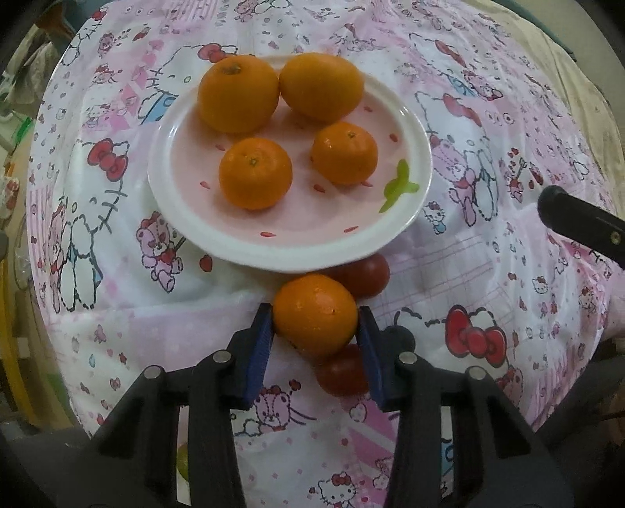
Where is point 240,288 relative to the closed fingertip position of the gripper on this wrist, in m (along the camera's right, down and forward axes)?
(-0.043, -0.013, 0.004)

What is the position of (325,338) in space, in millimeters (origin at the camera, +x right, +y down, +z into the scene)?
(5, 39, 103)

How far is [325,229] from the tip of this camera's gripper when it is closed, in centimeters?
5.0

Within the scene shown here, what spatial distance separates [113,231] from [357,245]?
0.503ft

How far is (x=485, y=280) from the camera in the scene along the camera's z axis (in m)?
0.149

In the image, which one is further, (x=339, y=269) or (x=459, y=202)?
(x=459, y=202)

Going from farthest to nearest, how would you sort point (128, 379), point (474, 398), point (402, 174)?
point (402, 174), point (128, 379), point (474, 398)

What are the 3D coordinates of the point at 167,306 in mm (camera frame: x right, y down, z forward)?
(-86, 33, 121)

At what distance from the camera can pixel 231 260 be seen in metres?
0.112

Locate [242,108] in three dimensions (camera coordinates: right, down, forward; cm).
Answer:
(-4.6, -9.3, 13.2)

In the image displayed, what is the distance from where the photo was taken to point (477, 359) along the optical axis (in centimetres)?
12.5

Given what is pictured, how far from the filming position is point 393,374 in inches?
2.83

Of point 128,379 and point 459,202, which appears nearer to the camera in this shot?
point 128,379

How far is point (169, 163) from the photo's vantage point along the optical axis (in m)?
0.130

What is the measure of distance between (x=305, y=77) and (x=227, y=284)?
0.144 meters

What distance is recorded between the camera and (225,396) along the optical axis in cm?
6.3

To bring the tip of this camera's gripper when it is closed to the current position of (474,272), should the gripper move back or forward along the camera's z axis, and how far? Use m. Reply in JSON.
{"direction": "forward", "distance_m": 0.020}

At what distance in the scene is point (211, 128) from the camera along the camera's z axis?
0.510 ft

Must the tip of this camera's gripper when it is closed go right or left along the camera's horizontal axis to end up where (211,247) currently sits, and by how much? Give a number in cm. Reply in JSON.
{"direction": "left", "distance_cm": 5.1}

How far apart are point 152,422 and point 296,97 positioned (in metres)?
0.185

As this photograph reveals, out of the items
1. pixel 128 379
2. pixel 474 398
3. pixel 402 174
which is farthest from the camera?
pixel 402 174

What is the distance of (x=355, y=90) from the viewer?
141mm

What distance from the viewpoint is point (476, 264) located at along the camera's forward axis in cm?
15.2

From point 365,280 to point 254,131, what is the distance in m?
0.134

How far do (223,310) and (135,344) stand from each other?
0.207 feet

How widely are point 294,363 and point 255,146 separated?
0.127 m
